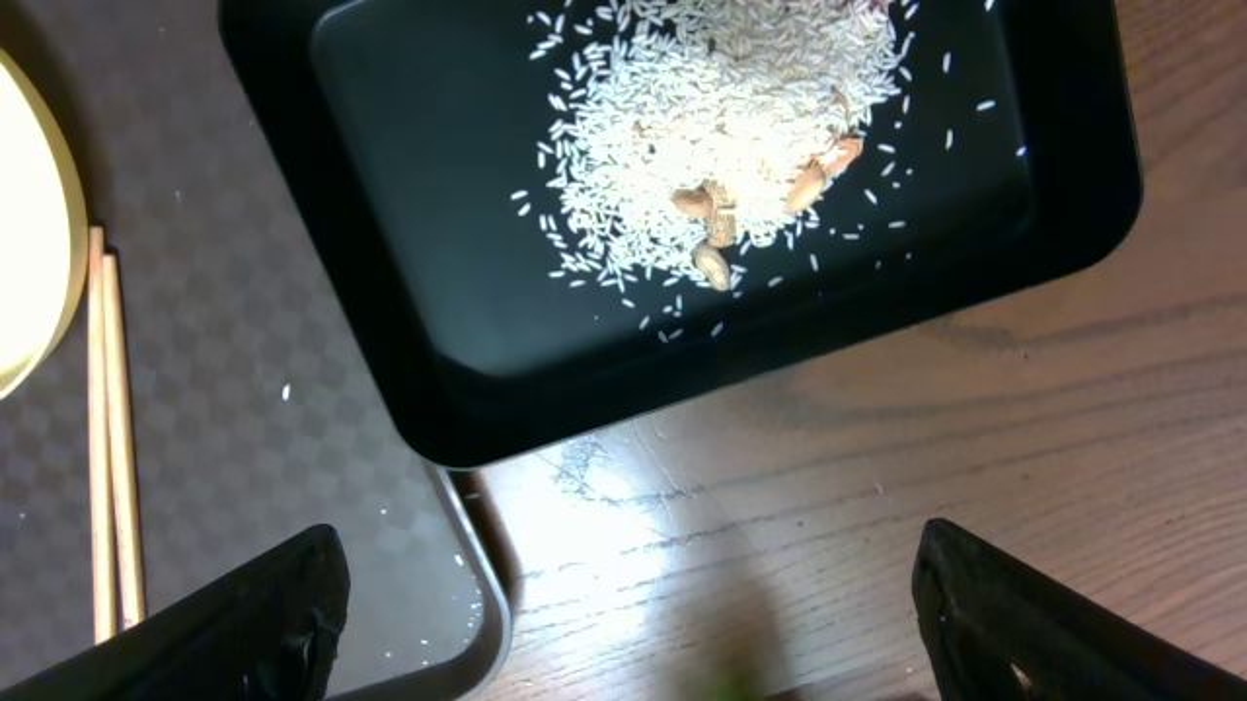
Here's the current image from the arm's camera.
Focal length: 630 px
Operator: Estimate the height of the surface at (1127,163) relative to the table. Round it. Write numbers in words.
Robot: four centimetres
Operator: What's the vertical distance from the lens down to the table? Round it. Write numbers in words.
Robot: twenty-six centimetres
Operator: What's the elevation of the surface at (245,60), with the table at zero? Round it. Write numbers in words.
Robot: three centimetres
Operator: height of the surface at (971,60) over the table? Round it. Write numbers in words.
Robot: zero centimetres
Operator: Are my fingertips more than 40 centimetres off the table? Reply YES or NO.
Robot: NO
